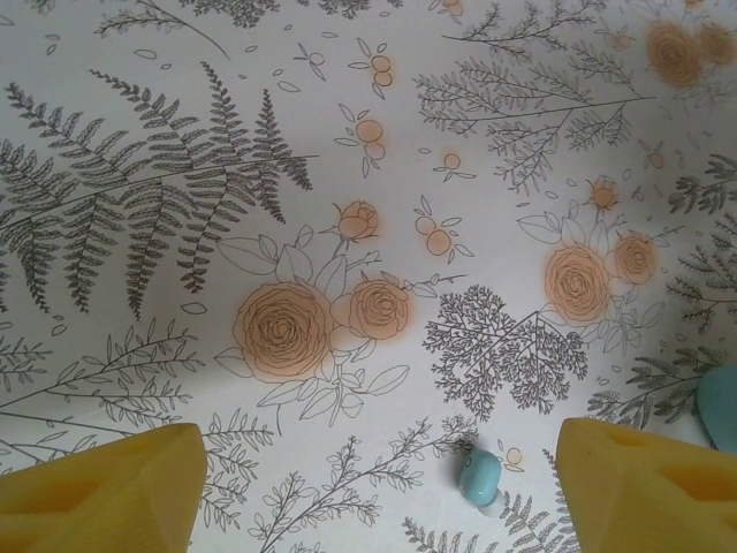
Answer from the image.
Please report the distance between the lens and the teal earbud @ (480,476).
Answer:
about 182 millimetres
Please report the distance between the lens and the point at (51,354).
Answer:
about 159 millimetres
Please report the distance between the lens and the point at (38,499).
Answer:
about 63 millimetres
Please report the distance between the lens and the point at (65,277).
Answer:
about 165 millimetres
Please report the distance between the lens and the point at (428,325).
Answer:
about 201 millimetres
